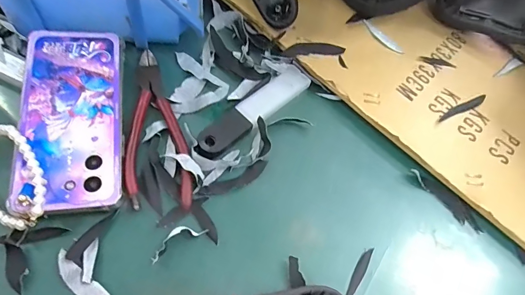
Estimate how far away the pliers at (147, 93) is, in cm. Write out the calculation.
Edge pixels: (139, 60), (138, 209)
True size across the line of sight ≈ 12.9 cm
Apparent size = √((139 - 138)² + (209 - 60)²) = 149 px
Focal length ≈ 370 px
Depth = focal length × true size / apparent size = 370 × 12.9 / 149 = 32.0 cm
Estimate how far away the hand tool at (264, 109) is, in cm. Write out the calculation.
Edge pixels: (198, 152), (301, 73)
True size across the line of sight ≈ 11.9 cm
Apparent size = √((301 - 198)² + (152 - 73)²) = 130 px
Depth = focal length × true size / apparent size = 370 × 11.9 / 130 = 33.9 cm
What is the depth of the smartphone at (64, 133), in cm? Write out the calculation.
Edge pixels: (64, 31), (64, 213)
True size across the line of sight ≈ 14.9 cm
Apparent size = 213 - 31 = 182 px
Depth = focal length × true size / apparent size = 370 × 14.9 / 182 = 30.3 cm
